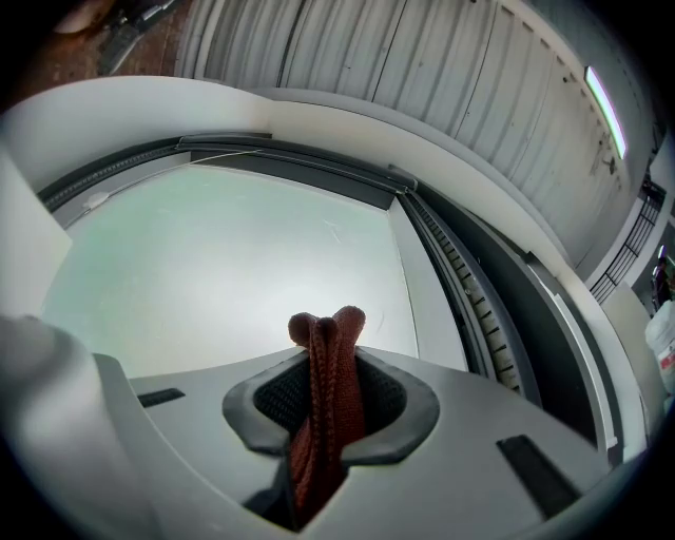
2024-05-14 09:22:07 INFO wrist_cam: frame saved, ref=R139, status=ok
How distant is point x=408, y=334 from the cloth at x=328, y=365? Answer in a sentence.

distance from the cloth at x=328, y=365 to point x=408, y=334 is roughly 12.3 centimetres

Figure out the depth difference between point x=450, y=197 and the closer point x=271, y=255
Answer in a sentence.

Seen from the camera, point x=450, y=197 lies further off than point x=271, y=255 by about 78.8 centimetres.

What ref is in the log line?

The ref in the log line is R139.

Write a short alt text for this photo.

A fisheye view of a gripper holding a cloth above a pale, smooth panel with dark edging.

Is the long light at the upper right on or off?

On

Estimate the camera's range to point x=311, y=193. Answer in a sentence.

The camera's distance to point x=311, y=193 comes out to 39.7 centimetres.

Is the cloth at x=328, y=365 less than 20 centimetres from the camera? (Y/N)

Y.

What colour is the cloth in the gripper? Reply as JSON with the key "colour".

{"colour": "reddish brown"}

